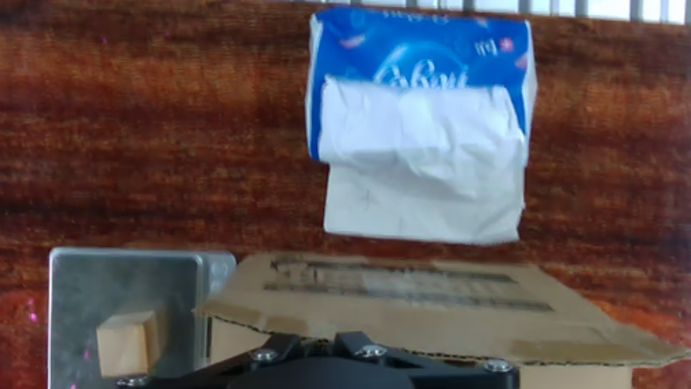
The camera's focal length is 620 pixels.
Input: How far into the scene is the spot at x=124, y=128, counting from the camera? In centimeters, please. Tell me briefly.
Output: It's about 43.8 cm away.
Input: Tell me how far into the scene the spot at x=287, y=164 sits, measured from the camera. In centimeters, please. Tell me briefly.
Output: Roughly 44.6 cm.
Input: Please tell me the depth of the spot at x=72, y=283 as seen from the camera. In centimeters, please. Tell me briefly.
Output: 42.5 cm or so.
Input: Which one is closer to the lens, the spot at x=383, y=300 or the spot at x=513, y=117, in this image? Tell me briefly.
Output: Going with the spot at x=383, y=300.
